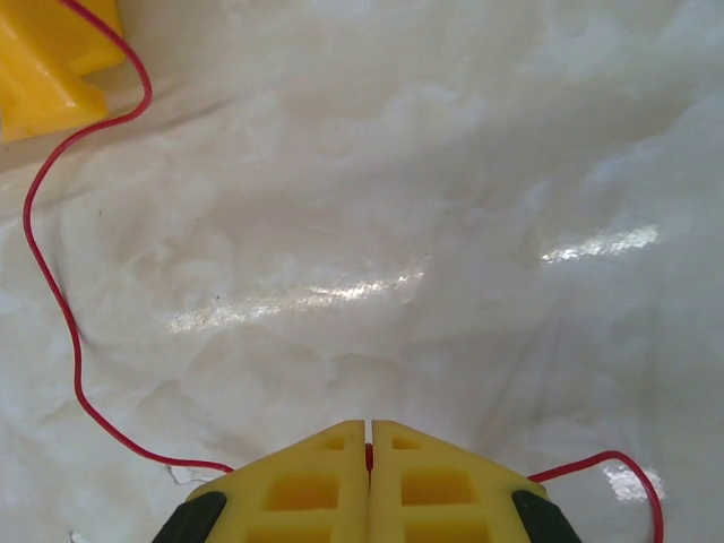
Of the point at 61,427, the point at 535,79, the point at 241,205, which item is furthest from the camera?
the point at 61,427

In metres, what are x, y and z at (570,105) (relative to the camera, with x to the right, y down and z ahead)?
(0.050, -0.041, 0.105)

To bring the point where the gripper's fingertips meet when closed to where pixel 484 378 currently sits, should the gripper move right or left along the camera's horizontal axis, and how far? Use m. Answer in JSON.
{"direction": "right", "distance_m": 0.031}

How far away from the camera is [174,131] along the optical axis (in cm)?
13.2

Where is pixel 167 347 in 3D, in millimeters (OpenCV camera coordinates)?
(-61, 22, 138)

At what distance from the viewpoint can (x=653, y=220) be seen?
4.04 inches

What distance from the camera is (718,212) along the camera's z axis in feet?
0.326

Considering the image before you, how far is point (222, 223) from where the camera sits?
0.428ft

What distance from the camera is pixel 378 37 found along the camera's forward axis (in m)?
0.115

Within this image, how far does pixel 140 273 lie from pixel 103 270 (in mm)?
14

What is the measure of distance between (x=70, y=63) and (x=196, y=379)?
90 millimetres

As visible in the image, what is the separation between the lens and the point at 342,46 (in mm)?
118

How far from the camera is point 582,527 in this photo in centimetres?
11.2

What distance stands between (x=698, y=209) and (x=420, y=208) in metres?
0.064

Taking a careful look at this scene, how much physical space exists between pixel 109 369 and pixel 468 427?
0.115m

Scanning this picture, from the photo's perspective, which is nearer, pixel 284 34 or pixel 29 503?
pixel 284 34

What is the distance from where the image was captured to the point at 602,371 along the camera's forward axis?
108mm

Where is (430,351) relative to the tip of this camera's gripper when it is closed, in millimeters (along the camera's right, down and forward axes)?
(17, -15, 25)

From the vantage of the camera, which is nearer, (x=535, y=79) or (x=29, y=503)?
(x=535, y=79)

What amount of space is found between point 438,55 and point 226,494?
107mm

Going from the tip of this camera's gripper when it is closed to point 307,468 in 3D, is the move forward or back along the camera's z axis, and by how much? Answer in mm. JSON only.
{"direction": "back", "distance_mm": 23}

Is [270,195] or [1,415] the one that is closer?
[270,195]

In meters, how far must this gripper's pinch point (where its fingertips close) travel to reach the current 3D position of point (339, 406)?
0.033

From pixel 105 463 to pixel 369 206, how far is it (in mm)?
124

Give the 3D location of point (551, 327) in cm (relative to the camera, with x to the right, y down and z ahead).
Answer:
(4.7, 1.3, 11.0)

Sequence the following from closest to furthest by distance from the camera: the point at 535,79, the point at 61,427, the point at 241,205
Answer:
1. the point at 535,79
2. the point at 241,205
3. the point at 61,427

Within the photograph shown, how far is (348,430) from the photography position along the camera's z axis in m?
0.084
